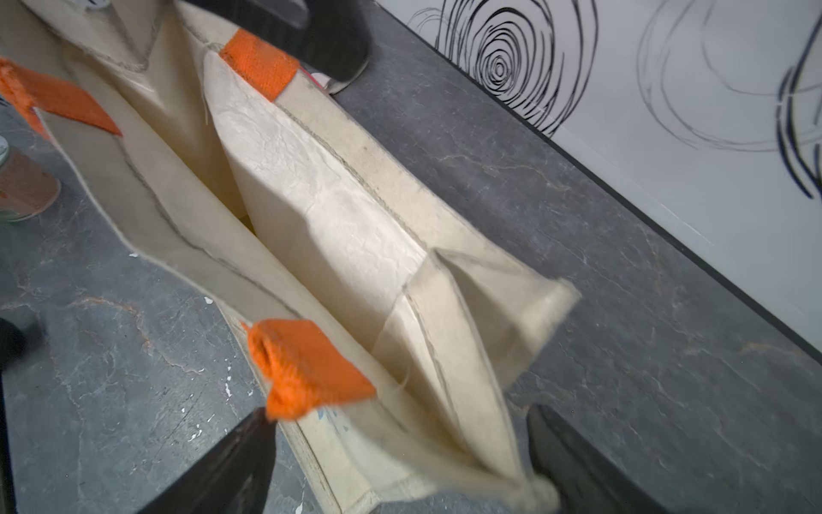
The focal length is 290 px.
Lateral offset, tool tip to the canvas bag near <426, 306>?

Just about 9 millimetres to the right.

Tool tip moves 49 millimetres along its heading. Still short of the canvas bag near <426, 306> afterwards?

no

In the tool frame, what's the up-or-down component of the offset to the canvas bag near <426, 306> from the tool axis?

Roughly 19 millimetres up.

